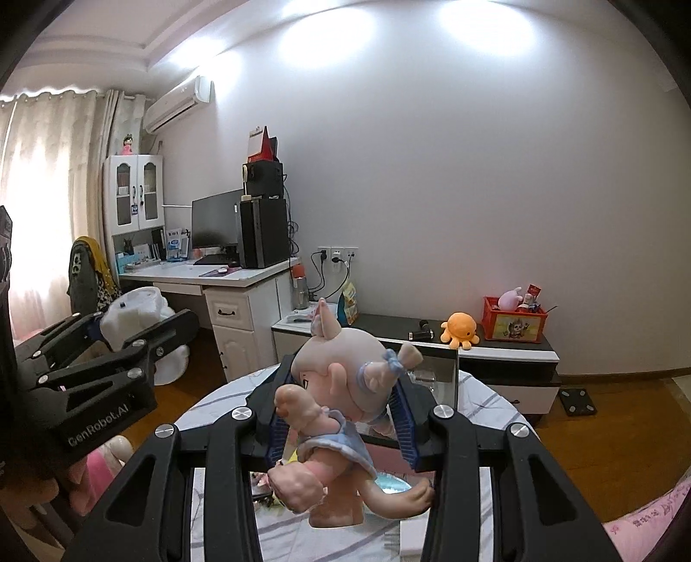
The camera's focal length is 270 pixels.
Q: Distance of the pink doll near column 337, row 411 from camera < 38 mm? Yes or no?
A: no
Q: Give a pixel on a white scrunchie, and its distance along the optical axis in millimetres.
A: I don't see the white scrunchie anywhere in the frame.
